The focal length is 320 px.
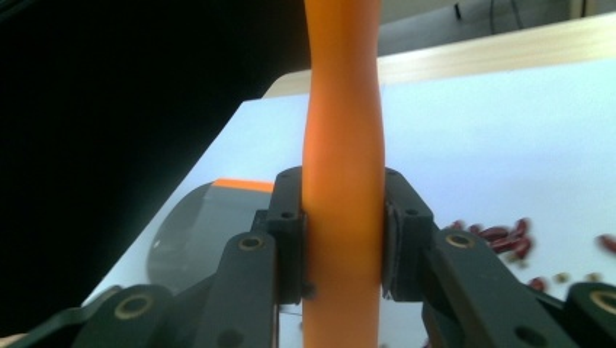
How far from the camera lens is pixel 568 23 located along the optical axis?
1.081ft

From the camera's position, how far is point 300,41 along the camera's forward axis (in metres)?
1.181

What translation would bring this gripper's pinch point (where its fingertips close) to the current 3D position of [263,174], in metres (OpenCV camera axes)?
(-0.061, -0.005, 0.267)

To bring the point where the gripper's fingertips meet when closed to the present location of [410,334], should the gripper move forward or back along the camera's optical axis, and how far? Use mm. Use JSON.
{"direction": "forward", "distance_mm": 82}

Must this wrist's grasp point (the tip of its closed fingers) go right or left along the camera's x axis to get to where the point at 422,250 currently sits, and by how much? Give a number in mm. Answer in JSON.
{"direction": "right", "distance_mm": 18}

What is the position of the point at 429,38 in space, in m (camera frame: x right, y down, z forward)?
(0.614, -0.681, 1.583)

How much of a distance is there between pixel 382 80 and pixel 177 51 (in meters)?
0.956

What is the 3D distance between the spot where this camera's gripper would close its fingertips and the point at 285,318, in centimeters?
16.8

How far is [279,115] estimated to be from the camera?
0.456 metres

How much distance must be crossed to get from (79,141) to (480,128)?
1.028 metres

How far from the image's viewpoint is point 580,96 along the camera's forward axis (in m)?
0.244

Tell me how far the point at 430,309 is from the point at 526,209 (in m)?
0.184

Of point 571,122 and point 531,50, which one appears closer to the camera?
point 571,122

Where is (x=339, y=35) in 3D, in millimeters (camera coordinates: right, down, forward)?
(8, -33, 76)

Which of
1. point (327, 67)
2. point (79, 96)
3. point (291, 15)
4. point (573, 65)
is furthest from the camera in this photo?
point (291, 15)

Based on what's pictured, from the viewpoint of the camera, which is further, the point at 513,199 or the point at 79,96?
the point at 79,96

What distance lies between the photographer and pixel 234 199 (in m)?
0.365

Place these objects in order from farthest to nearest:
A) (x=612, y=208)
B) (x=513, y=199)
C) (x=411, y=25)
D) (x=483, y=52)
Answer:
(x=411, y=25), (x=483, y=52), (x=513, y=199), (x=612, y=208)

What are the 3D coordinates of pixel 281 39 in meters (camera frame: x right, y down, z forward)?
(-0.098, -0.497, 1.172)

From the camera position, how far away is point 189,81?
1.131 metres

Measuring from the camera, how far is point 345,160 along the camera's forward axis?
3.16 inches

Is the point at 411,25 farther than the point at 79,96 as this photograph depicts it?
Yes

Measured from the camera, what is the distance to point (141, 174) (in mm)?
1024

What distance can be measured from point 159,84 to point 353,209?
3.838 feet

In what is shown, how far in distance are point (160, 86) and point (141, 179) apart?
32.6 cm

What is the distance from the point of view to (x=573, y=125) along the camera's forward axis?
0.232 metres

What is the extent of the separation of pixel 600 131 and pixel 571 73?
0.071 metres
